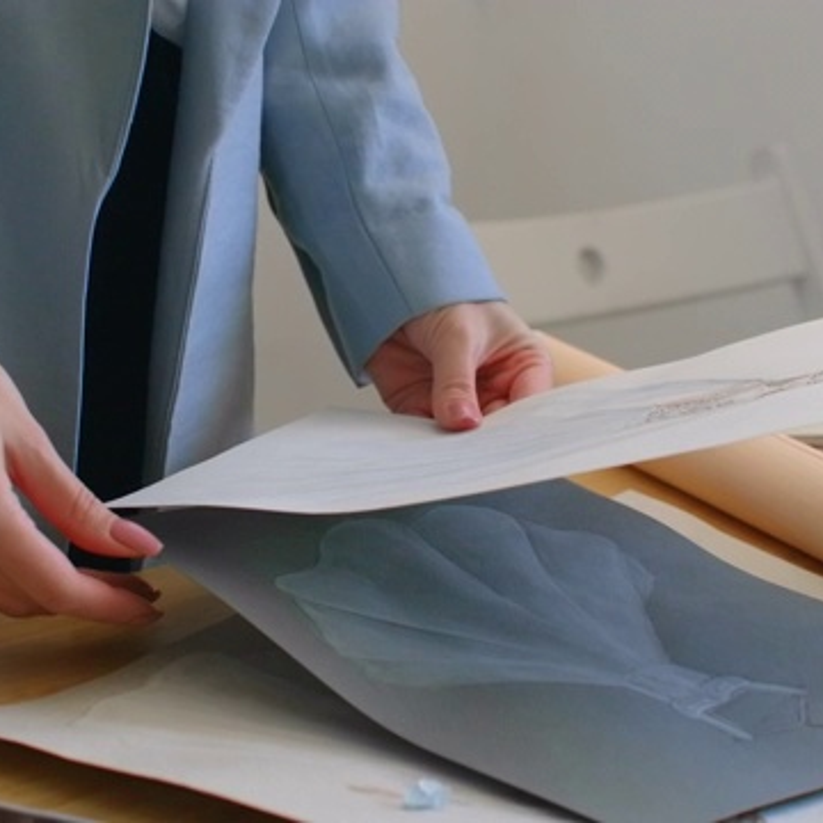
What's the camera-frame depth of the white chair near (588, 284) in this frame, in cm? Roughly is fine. 212 centimetres
